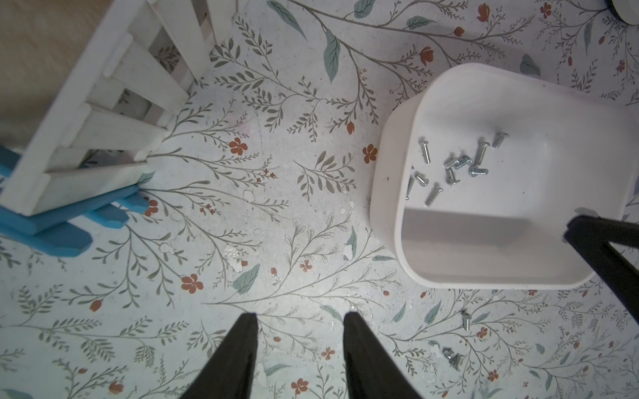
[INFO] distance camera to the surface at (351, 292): 24.2 cm
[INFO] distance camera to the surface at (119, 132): 11.9 cm
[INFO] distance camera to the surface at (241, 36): 18.4 cm
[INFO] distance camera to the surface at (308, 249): 22.6 cm
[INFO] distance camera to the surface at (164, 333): 21.0 cm
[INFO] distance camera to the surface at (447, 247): 25.0 cm
